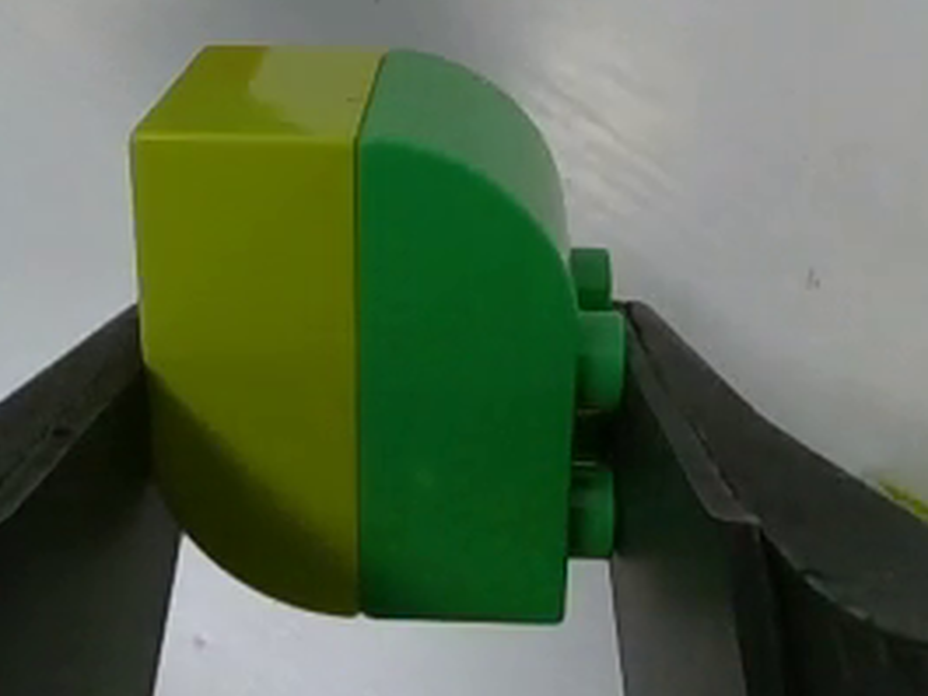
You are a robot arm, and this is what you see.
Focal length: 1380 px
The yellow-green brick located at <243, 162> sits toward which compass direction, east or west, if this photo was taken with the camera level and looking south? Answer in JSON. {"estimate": "east"}
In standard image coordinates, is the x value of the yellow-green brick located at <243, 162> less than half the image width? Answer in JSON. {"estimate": "yes"}
